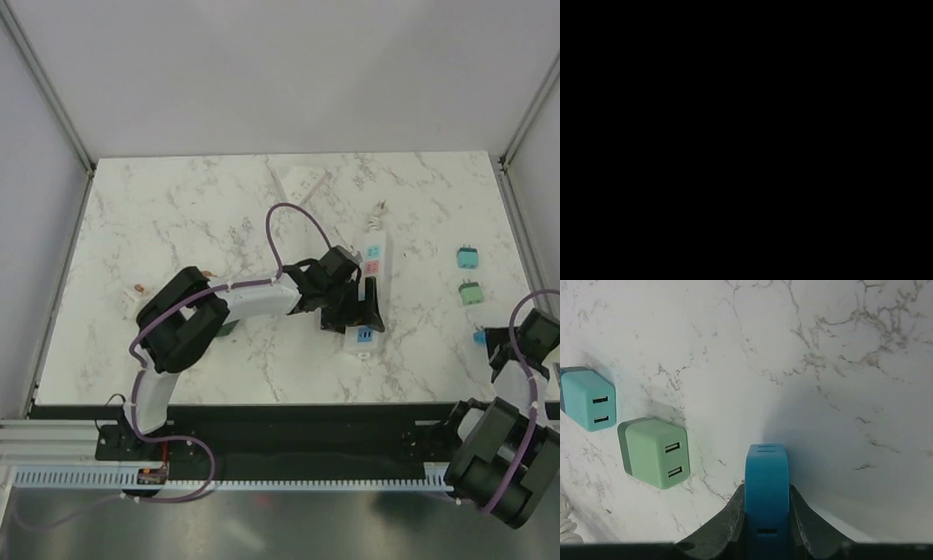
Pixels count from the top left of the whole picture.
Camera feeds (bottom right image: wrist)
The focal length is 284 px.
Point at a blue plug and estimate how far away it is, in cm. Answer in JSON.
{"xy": [767, 487], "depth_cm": 10.9}
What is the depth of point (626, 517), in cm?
30.2
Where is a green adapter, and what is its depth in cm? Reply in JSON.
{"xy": [654, 453], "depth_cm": 18.0}
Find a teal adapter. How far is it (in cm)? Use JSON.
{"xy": [585, 398], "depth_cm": 21.9}
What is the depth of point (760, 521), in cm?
10.8
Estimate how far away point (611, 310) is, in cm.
20.5
